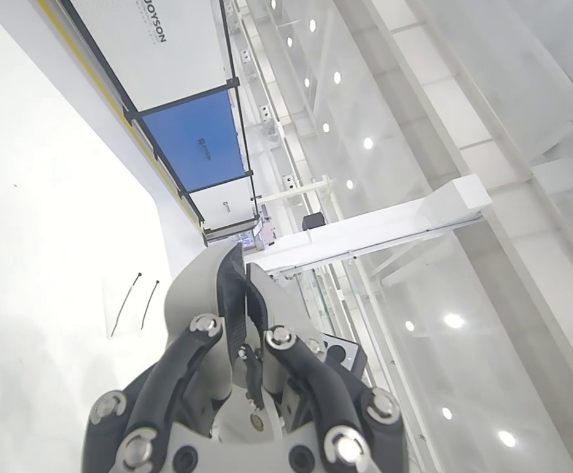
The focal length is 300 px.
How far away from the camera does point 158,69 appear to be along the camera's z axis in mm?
2101

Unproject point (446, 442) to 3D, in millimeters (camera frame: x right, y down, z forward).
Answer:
(2238, 2868, 3996)

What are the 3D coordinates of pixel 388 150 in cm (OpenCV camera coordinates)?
(129.4, -109.5, 402.0)

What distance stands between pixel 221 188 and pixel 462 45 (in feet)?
9.43

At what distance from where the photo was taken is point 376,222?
313.8 cm

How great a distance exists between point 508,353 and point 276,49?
618.3 cm

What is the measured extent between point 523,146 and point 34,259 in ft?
11.72

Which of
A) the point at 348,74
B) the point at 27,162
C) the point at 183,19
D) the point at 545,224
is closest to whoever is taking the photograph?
the point at 27,162

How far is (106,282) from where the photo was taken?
1.291 ft

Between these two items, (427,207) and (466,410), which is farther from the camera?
(466,410)

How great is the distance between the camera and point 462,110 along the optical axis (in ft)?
10.24

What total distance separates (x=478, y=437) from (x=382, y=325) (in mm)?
1831

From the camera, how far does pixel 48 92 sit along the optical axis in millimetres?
363

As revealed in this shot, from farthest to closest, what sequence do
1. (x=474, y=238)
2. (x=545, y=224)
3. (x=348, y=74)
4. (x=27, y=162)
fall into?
(x=348, y=74) → (x=474, y=238) → (x=545, y=224) → (x=27, y=162)

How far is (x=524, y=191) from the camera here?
2.78m

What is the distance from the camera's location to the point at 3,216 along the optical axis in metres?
0.23

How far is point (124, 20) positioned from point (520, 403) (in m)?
4.65

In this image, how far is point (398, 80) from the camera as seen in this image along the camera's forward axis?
375.9 centimetres

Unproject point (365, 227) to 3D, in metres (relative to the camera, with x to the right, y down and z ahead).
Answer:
(0.810, -0.080, 3.158)

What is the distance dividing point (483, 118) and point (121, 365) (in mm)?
3673

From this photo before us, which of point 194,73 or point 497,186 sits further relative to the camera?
point 497,186

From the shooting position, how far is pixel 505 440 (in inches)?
122.51

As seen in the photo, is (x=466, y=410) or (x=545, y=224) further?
(x=466, y=410)
